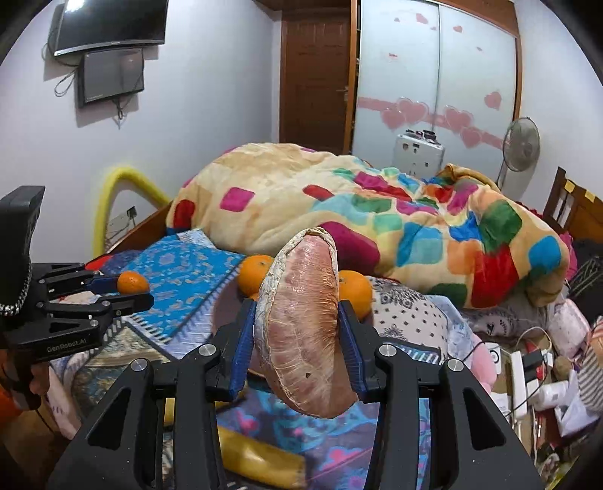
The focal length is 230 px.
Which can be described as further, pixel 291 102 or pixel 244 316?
pixel 291 102

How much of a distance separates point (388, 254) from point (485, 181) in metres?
0.703

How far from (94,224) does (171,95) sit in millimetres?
945

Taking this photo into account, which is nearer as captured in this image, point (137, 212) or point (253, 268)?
point (253, 268)

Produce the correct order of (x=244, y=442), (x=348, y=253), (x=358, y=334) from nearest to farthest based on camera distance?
(x=358, y=334) → (x=244, y=442) → (x=348, y=253)

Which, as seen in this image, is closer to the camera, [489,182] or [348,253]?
[348,253]

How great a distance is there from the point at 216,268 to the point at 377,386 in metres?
0.338

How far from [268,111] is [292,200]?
2.347 metres

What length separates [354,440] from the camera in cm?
15.8

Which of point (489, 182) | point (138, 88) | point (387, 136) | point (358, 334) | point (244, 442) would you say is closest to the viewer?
point (358, 334)

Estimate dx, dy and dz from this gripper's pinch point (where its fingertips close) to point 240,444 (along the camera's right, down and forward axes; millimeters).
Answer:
(-44, 116, 2)

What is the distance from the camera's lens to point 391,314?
0.283 meters

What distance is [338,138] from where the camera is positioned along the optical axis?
237.7 centimetres

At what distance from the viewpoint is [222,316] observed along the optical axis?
26.4 centimetres

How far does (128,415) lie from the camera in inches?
1.57

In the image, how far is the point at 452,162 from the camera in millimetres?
1540

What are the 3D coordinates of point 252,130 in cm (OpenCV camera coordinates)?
(-44.6, -126.6, 221.4)

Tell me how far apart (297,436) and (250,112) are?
2.503 m

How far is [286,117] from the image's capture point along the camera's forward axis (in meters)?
2.452

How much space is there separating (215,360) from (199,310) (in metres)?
0.243

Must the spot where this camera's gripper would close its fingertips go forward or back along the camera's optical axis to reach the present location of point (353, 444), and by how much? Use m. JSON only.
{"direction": "forward", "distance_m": 0.025}

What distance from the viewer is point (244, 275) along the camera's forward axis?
0.287 m

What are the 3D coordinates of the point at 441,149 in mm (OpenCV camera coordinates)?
(1006, -692, 1254)

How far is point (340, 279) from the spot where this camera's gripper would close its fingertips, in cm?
14.0

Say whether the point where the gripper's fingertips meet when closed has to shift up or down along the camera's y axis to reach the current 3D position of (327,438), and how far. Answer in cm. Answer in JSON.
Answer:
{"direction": "down", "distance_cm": 13.8}

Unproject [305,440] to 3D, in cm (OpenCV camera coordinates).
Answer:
(1.0, 17.4, 16.1)

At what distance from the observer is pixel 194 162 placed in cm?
156.7
